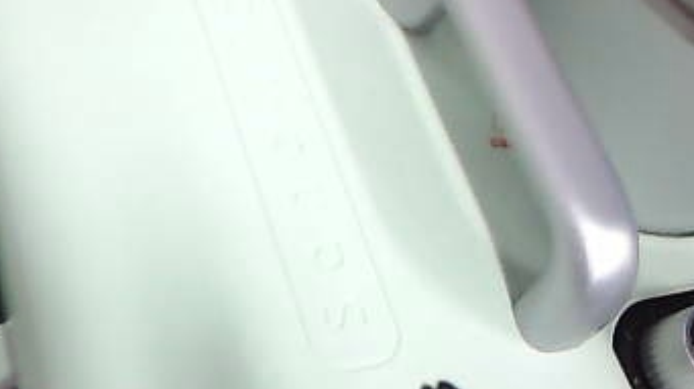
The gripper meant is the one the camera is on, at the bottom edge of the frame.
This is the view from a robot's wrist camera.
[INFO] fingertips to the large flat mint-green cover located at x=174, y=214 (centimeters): 11
